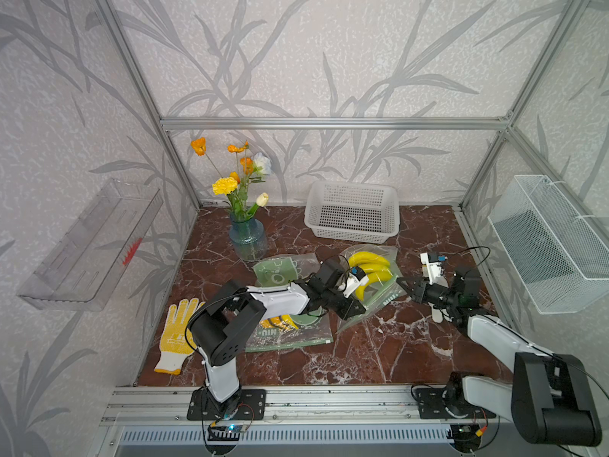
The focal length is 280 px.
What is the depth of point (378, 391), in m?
0.784
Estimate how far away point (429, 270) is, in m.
0.784
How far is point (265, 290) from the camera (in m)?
0.568
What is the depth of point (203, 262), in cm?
105.3
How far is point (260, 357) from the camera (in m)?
0.834
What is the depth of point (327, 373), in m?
0.805
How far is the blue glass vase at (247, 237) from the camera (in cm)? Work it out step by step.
Opposite edges: (229, 237), (265, 237)
True size ≈ 12.2 cm
Size in the image = 265 - 229 = 36 px
Distance from the camera = focal length · true size / size in the image = 280 · 12.2 / 36 = 94.9 cm
